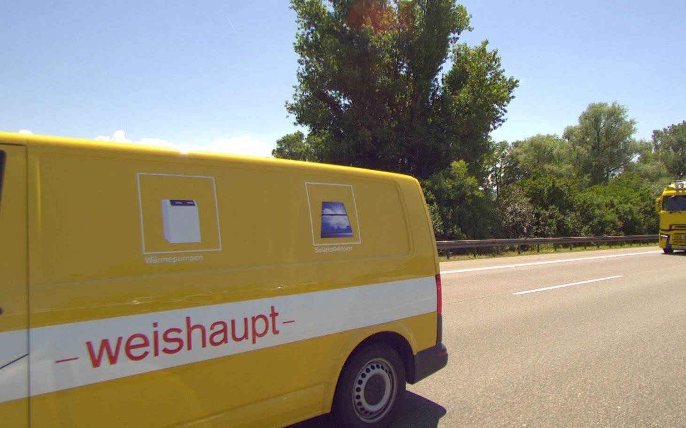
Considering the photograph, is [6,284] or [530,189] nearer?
[6,284]

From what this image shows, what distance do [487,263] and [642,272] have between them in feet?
16.0

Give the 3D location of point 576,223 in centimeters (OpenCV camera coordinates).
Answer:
(1631, 67, 3207)

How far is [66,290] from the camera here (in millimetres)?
2095

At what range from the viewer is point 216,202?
105 inches

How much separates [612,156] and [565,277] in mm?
51706

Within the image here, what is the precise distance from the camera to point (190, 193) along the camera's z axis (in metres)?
2.58

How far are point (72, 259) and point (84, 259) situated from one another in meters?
0.05

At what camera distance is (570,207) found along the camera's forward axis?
32.9 m

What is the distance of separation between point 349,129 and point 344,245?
27.0m

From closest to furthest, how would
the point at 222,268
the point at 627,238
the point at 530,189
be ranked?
the point at 222,268, the point at 530,189, the point at 627,238

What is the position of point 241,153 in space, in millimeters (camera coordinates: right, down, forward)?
(-620, -358, 2886)

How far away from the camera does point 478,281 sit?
11.8 m

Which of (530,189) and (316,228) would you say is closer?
(316,228)

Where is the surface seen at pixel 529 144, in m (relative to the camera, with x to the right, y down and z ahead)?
(23.65, -8.48, 58.63)

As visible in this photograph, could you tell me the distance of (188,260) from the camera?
247 centimetres

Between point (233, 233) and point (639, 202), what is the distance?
47098 mm

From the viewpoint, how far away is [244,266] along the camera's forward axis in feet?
8.73

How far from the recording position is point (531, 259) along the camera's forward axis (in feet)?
62.7

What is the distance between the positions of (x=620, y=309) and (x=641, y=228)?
36731mm

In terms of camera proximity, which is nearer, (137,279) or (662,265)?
(137,279)

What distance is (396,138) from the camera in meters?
30.2

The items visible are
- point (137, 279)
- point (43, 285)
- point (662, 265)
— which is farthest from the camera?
point (662, 265)
